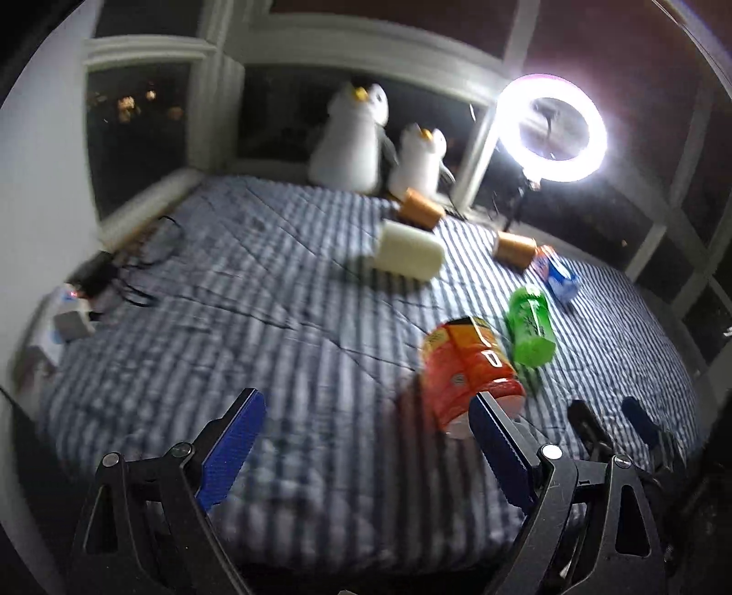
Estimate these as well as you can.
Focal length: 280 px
What's the camera depth reading for the spot at (x=535, y=203)?
[a] 45 inches
[b] 104 inches
[c] 29 inches
[d] 68 inches
[c] 29 inches

which is nearer, the spot at (x=297, y=129) or the spot at (x=521, y=210)
[a] the spot at (x=521, y=210)
[b] the spot at (x=297, y=129)
[b] the spot at (x=297, y=129)

The spot at (x=387, y=149) and the spot at (x=153, y=471): which of them is farther from the lens?
[a] the spot at (x=153, y=471)
[b] the spot at (x=387, y=149)
[b] the spot at (x=387, y=149)

From the camera, how far is the spot at (x=269, y=525)?
[a] 7 inches
[b] 12 inches
[a] 7 inches

what is distance of the spot at (x=551, y=279) to the camera
[a] 29 inches
[b] 20 inches
[b] 20 inches

